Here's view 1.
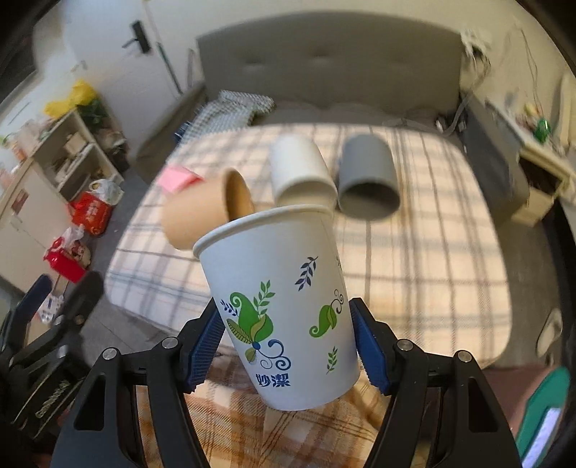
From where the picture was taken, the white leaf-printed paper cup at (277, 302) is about 0.08 meters away.
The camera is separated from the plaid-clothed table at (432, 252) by 0.21 meters.
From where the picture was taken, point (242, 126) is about 0.72 meters away.
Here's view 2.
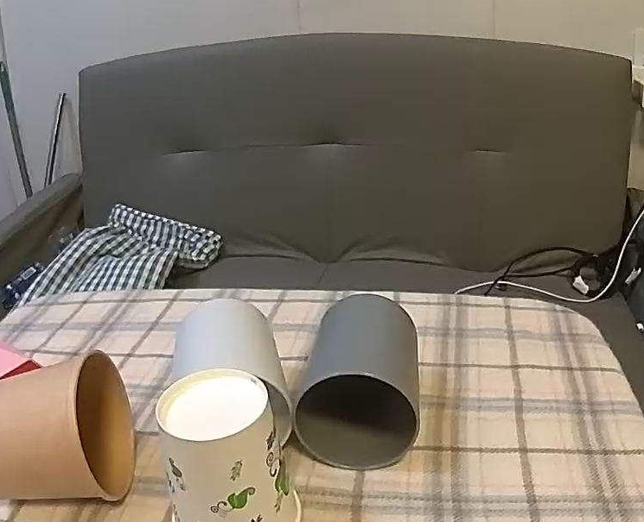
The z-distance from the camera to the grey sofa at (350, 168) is 1.00 meters.
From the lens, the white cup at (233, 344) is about 0.30 meters away.
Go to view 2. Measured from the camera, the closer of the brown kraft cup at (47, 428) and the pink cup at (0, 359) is the brown kraft cup.
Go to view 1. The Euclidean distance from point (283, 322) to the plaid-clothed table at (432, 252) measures 0.21 meters.
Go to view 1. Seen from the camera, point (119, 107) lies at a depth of 1.11 meters.
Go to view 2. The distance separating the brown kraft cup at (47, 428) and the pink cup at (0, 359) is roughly 0.12 meters.
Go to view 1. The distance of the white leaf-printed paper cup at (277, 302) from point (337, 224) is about 0.19 meters.
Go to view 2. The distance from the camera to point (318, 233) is 1.04 meters.
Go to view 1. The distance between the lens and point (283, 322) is 0.08 meters.
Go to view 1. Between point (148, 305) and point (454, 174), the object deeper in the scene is point (454, 174).
